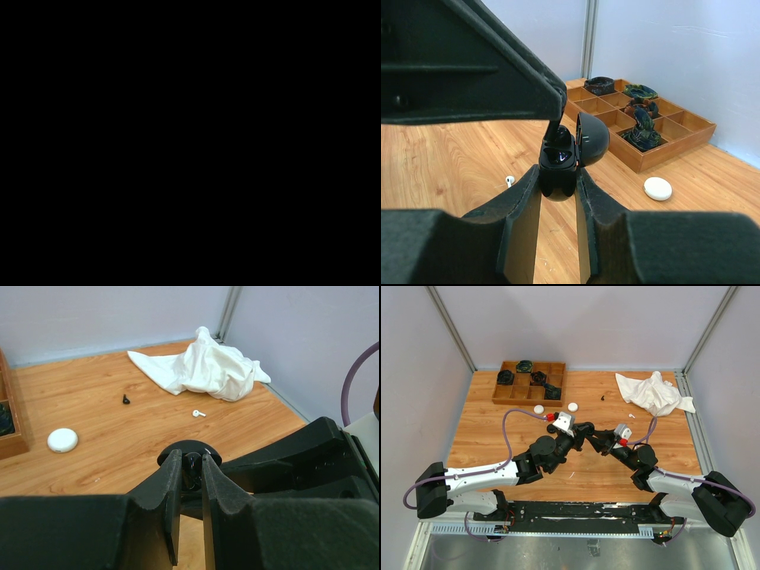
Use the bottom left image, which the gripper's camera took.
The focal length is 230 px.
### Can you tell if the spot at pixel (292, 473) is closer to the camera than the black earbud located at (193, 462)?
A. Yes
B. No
B

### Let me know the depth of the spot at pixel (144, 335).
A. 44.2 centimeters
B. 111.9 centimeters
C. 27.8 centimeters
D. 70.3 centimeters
D

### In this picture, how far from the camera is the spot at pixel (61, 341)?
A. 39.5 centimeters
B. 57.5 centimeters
B

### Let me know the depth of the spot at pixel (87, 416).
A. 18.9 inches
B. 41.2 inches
A

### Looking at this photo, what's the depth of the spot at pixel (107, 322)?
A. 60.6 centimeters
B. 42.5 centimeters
A

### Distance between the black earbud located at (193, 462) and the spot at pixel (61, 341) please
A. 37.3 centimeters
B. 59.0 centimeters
B

